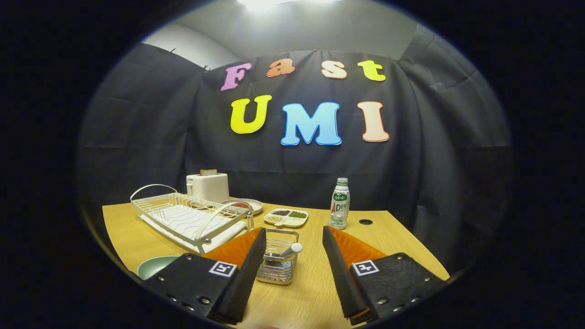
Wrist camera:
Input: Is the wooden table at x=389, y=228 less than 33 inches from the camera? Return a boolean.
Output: true
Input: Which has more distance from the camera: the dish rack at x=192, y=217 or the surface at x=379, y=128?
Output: the surface at x=379, y=128
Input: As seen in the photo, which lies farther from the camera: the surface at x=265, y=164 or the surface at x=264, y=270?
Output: the surface at x=265, y=164
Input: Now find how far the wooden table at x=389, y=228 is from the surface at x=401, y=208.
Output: 15.4 inches
